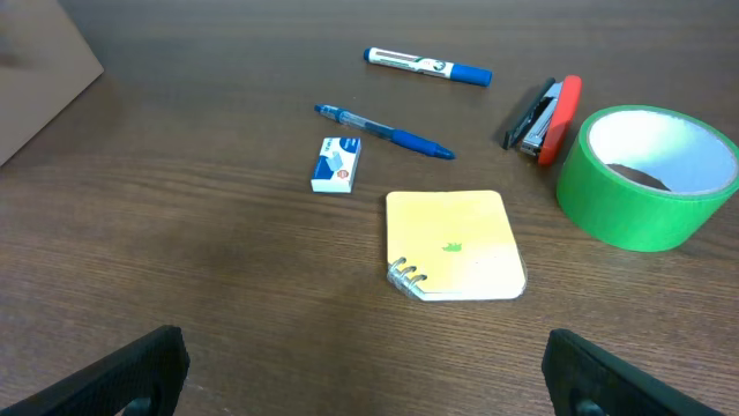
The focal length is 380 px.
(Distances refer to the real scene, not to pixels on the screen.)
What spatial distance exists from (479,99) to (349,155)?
5.92 inches

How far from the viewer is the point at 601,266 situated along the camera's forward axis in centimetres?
23.7

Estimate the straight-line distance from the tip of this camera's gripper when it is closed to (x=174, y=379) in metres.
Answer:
0.047

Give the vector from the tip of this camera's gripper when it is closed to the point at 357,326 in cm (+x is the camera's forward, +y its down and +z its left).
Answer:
(12.9, 3.7, 0.5)

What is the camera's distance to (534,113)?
12.73 inches

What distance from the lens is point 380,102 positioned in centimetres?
37.0

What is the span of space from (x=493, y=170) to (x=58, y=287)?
0.330 metres

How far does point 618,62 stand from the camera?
1.263ft

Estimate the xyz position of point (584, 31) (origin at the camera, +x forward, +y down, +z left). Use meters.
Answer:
(0.432, -0.204, -0.254)

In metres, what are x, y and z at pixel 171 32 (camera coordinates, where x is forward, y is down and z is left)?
(0.520, -0.243, 0.273)

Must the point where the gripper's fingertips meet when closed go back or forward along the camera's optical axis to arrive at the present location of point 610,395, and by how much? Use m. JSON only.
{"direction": "back", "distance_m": 0.024}

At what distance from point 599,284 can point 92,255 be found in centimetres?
34.8

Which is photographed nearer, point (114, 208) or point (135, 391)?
point (135, 391)

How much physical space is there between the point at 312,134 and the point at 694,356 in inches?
12.05

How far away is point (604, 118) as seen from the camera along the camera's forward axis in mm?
254

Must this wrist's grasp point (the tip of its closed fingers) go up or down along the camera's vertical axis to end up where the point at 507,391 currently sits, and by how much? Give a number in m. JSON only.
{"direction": "down", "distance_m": 0.061}

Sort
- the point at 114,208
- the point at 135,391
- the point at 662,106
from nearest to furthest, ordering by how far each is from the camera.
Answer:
the point at 135,391 → the point at 114,208 → the point at 662,106

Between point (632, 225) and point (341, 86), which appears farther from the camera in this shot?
point (341, 86)

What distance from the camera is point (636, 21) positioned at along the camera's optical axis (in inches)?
17.28

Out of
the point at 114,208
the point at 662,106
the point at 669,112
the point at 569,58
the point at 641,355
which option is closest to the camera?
the point at 641,355

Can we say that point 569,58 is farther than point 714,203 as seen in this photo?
Yes

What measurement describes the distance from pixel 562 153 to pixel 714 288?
0.437 ft

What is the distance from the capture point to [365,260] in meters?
0.253

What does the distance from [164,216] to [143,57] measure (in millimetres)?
301

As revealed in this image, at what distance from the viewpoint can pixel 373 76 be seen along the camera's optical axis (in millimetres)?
402

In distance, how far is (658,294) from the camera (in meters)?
0.222

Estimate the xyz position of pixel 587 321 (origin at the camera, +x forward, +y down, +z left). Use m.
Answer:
(0.214, 0.066, -0.127)
